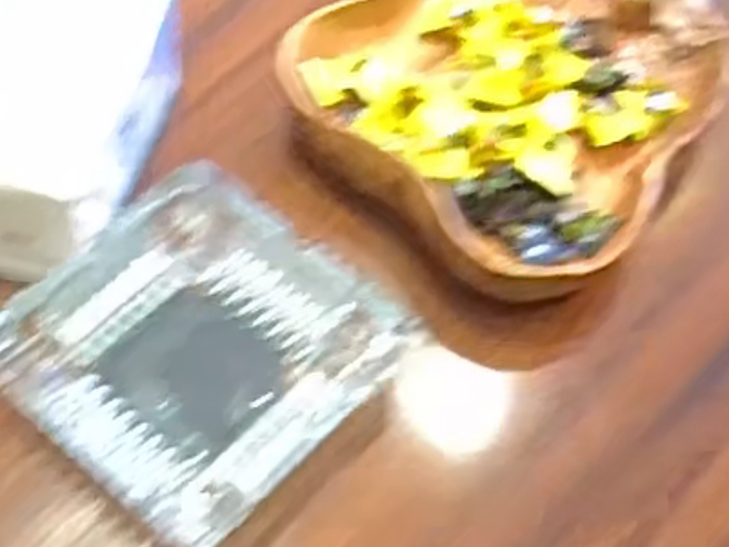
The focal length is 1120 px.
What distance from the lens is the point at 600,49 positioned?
0.666 metres

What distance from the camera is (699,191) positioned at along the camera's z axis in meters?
0.652

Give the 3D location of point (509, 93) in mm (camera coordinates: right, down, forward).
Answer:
(73, -92, 609)

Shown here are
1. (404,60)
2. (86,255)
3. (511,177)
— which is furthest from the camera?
(404,60)

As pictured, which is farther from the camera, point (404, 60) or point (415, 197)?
point (404, 60)

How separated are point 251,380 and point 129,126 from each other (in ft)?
0.483

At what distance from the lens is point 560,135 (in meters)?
0.586

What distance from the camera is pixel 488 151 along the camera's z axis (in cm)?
58.8

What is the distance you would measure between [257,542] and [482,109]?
10.22 inches

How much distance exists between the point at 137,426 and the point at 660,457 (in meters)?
0.244

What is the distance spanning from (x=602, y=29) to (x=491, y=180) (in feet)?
0.476

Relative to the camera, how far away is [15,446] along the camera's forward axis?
511 millimetres

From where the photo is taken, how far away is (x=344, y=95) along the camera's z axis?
24.02 inches

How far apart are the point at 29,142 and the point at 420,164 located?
0.644 ft

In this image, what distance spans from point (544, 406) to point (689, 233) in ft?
0.467

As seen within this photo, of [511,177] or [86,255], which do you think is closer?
[86,255]

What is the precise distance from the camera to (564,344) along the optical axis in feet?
1.901

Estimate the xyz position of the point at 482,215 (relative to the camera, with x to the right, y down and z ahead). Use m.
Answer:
(0.056, -0.028, 0.572)

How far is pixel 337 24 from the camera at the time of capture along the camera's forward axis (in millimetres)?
634

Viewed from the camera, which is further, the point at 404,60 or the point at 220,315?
the point at 404,60

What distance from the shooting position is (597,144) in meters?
0.610

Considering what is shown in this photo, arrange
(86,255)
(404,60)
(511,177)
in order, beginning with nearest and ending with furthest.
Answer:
(86,255) → (511,177) → (404,60)

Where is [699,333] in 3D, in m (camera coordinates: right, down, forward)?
(0.163, 0.031, 0.586)
